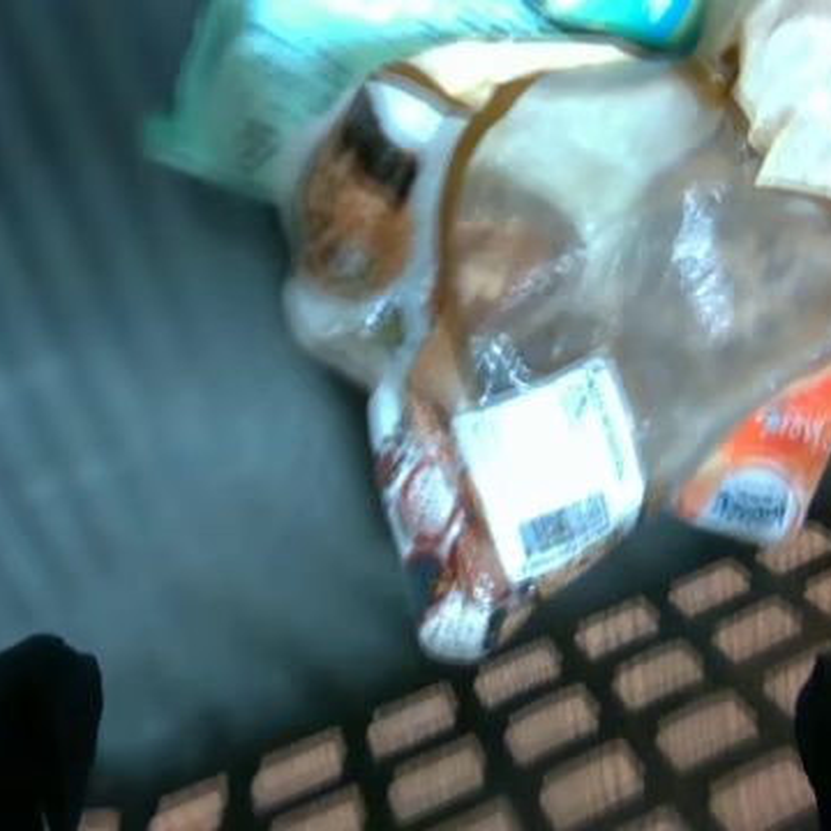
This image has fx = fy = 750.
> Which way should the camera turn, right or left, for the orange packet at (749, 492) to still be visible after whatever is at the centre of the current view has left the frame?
Right.
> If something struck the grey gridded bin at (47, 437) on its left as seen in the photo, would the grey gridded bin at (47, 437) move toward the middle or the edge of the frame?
The middle.
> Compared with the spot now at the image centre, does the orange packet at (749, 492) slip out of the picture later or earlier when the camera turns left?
Earlier.
